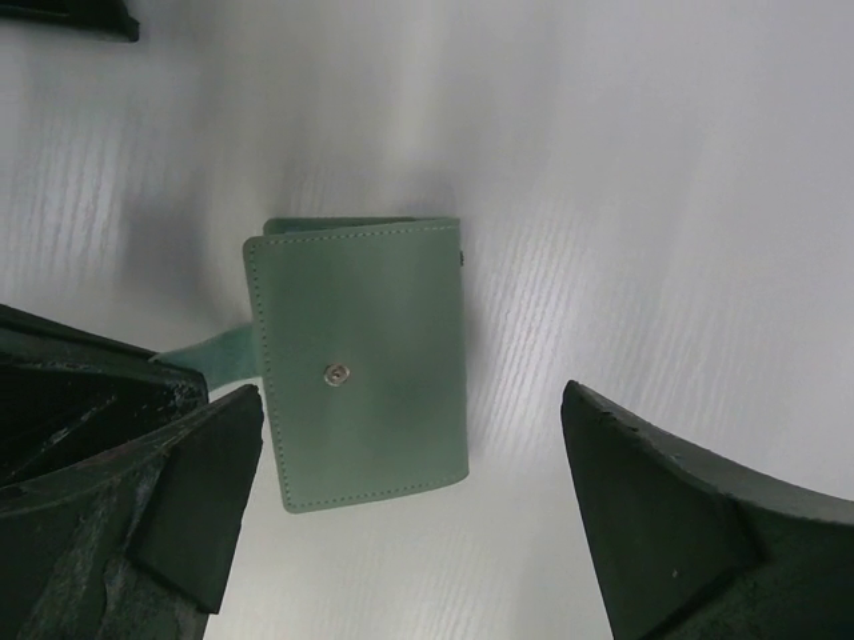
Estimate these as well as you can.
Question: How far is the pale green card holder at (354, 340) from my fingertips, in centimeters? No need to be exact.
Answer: 5

